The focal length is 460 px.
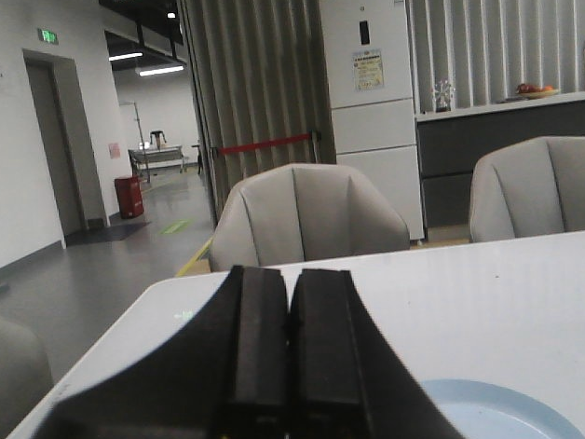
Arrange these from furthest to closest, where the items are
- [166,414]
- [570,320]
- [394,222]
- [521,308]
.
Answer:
[394,222], [521,308], [570,320], [166,414]

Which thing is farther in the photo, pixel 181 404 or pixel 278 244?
pixel 278 244

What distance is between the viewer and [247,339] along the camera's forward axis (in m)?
0.09

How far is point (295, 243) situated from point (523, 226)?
0.54 m

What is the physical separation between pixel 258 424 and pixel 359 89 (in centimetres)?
312.4

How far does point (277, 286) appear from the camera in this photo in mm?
109

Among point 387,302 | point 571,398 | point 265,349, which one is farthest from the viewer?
point 387,302

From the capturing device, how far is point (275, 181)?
1.20 metres

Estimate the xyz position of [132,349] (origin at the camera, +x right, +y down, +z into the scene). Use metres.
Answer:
(-0.222, 0.181, 0.648)

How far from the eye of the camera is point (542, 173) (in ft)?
3.53

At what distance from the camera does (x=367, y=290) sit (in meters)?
0.75

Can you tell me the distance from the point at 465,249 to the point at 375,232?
0.864ft

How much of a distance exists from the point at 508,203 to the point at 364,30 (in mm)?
2225

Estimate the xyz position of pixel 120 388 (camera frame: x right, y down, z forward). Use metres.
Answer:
(-0.025, 0.025, 0.069)

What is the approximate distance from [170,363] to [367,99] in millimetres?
3127

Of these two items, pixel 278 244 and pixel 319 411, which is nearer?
pixel 319 411

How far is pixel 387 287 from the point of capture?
2.444ft

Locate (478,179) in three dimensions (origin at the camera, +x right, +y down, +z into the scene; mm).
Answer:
(431, -93, 1062)

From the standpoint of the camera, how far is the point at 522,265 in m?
0.76

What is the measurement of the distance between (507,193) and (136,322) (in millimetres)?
838

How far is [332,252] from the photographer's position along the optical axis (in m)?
1.18

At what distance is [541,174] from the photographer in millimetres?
1075
